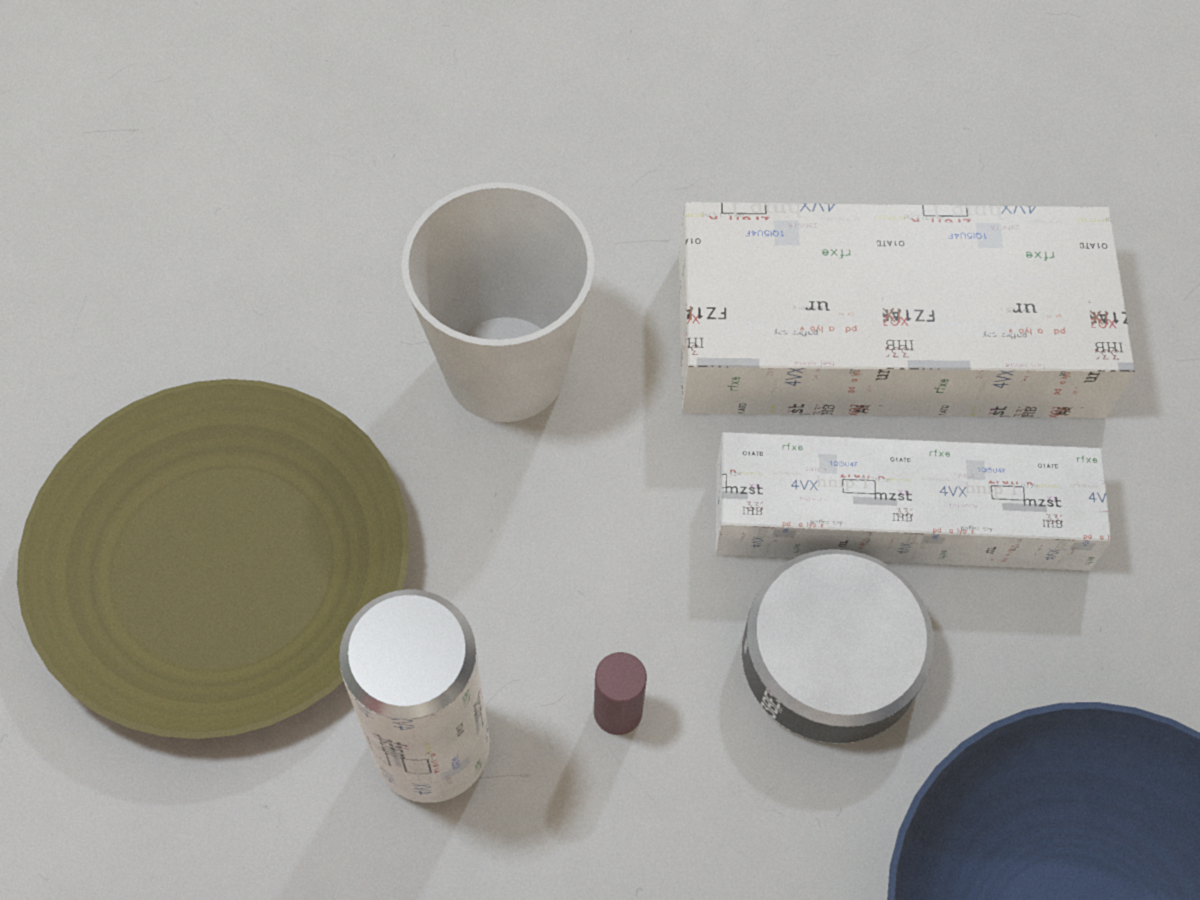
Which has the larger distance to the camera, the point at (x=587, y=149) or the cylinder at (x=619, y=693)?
The point at (x=587, y=149)
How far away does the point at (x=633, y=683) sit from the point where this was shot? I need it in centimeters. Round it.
Approx. 74 cm
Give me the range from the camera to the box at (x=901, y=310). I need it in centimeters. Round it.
Approx. 83 cm
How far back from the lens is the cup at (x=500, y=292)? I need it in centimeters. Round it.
Approx. 86 cm
